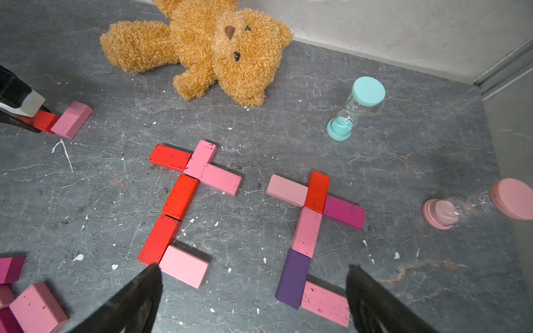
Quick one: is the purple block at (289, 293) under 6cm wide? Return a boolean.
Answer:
true
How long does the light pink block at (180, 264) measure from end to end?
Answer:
6.0cm
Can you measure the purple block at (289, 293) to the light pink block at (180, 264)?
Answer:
14.6cm
